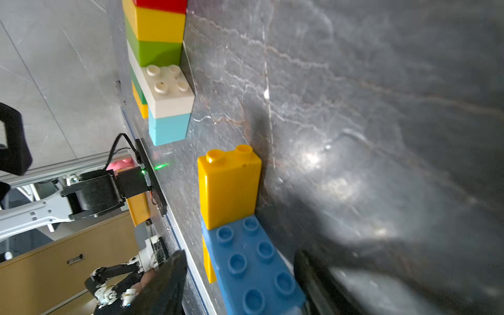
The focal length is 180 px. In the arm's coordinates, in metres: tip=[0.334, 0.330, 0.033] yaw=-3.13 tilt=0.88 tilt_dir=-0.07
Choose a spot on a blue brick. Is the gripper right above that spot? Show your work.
Blue brick: pixel (261, 251)
Going straight down, the gripper lands at: (243, 258)
Gap right in the picture: about 0.005 m
Gap up in the picture: about 0.004 m
Picture right, in the arm's axes = (cos(yaw), sin(yaw)) = (cos(-3.13), sin(-3.13)) = (-1.000, -0.012)
Picture up, in the arm's axes = (-sin(yaw), cos(yaw)) = (0.012, -1.000)
Move = gap right * picture right + gap up * picture up = 0.005 * (-1.000, -0.012) + 0.004 * (0.012, -1.000) = (-0.005, -0.004) m
Target = tip + move = (0.334, 0.330) + (-0.005, -0.004) = (0.329, 0.326) m
Distance to move = sqrt((-0.005)^2 + (-0.004)^2) = 0.006 m
Lined up (within 0.02 m)? 0.006 < 0.02, so yes
